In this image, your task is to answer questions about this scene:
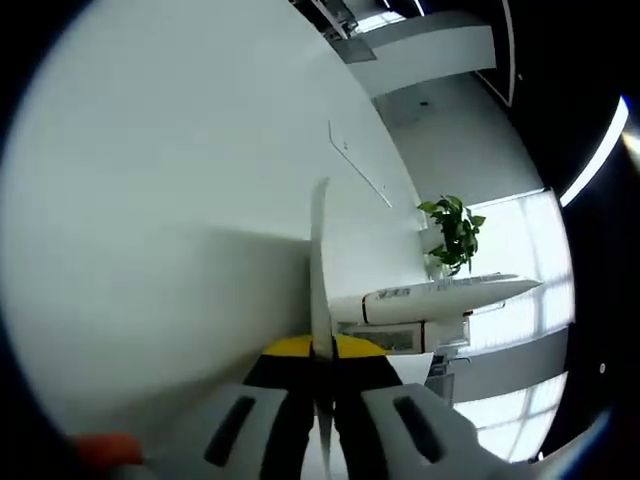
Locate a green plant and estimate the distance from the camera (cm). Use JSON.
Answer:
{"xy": [455, 228], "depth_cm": 80.9}

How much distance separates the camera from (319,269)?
0.388 feet

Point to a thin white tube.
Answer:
[320,265]

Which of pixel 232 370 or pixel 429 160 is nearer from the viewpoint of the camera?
pixel 232 370

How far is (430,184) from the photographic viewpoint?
231.8 cm

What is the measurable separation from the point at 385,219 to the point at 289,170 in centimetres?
30.3

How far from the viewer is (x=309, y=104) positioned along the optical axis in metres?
0.248

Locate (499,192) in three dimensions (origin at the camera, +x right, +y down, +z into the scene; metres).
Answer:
(2.108, -0.574, 1.825)

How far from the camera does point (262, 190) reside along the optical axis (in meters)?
0.149

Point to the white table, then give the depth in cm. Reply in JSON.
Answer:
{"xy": [150, 200], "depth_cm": 7.7}

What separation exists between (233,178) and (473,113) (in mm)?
3395

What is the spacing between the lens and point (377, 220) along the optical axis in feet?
1.245

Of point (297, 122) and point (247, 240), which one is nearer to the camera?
point (247, 240)

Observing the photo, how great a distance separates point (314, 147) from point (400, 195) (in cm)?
55.2

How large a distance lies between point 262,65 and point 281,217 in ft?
0.612

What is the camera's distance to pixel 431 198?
90.41 inches

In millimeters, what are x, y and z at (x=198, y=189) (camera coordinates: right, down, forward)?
(-72, -29, 104)

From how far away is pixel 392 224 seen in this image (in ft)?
1.586

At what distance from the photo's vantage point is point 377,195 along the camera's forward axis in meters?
0.423
